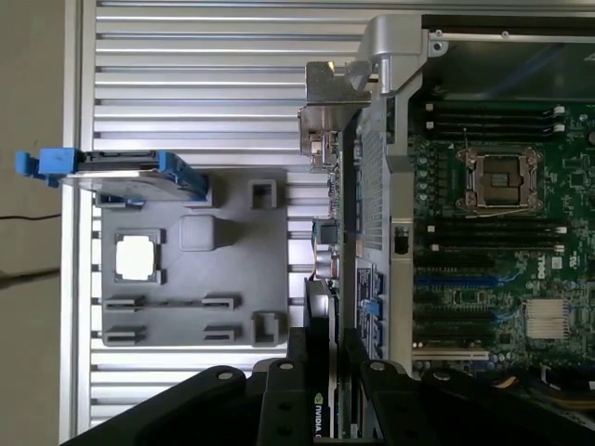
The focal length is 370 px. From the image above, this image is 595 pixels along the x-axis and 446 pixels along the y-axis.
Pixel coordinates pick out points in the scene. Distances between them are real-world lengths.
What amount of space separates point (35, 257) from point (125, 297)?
3.476 feet

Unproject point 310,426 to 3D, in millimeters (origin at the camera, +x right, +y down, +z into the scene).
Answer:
(3, 45, 82)

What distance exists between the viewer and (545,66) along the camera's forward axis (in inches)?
12.82

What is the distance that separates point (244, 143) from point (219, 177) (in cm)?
5.0

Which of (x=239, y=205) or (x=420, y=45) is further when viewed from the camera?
(x=239, y=205)

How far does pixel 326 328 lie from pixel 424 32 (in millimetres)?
235

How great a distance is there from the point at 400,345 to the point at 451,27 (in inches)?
9.31

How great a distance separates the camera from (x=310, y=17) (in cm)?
44.0

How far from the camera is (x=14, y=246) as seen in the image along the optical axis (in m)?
1.23

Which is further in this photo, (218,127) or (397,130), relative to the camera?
(218,127)

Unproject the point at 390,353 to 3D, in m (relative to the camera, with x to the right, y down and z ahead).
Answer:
(0.067, 0.093, 0.268)

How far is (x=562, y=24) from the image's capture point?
27.0 centimetres

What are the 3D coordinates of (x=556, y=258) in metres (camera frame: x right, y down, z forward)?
(0.298, 0.037, 0.419)

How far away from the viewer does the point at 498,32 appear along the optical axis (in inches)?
10.63

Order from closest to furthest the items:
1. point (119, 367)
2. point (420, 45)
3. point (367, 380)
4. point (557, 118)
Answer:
point (367, 380)
point (420, 45)
point (557, 118)
point (119, 367)

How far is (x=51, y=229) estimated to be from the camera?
4.036ft

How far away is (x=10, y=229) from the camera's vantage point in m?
1.24

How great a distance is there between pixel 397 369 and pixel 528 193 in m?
0.39

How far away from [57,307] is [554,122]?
56.01 inches

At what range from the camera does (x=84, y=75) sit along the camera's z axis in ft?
1.44

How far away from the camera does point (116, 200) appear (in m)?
0.40

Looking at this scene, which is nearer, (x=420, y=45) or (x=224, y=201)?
(x=420, y=45)

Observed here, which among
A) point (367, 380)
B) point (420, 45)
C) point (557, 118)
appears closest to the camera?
point (367, 380)
